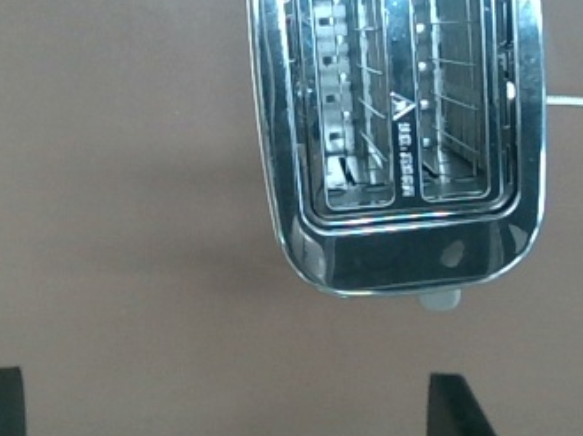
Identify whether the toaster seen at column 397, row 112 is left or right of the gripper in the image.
right
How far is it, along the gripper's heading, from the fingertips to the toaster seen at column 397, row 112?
approximately 20.8 cm
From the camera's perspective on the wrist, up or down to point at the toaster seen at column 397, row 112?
up
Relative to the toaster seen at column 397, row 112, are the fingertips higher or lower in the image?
lower
